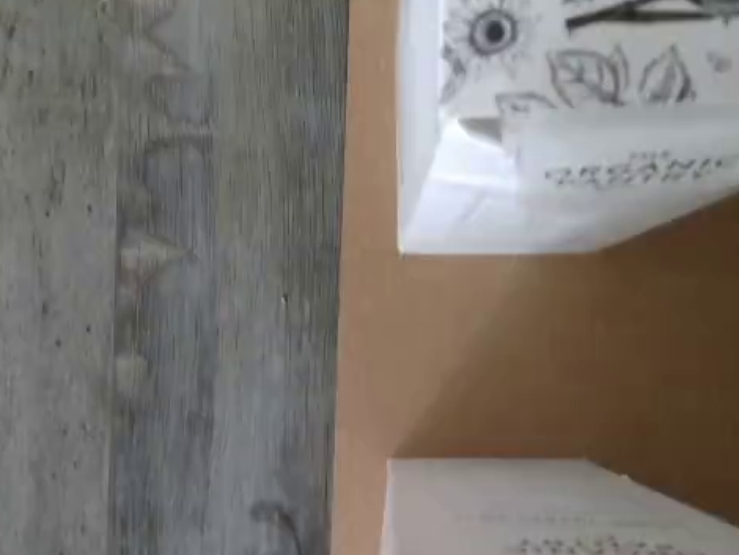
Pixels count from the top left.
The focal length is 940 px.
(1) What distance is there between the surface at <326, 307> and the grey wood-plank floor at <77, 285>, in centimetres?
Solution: roughly 10.0 cm
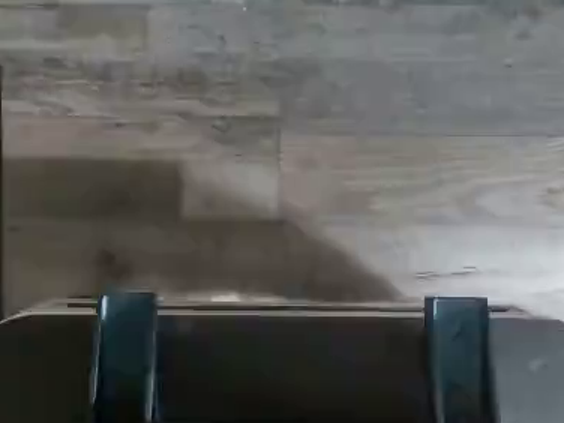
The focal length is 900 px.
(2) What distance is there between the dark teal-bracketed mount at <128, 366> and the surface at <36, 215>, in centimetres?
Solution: roughly 43.1 cm
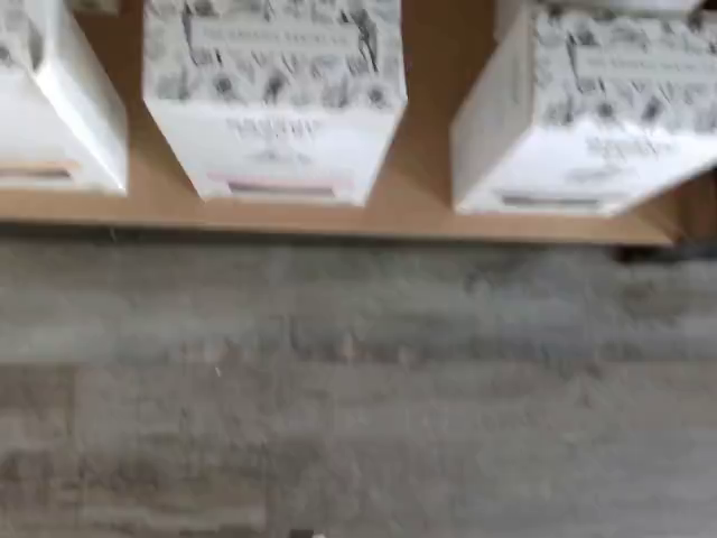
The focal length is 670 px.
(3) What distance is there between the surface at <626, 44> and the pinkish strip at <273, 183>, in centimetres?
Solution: roughly 21.9 cm
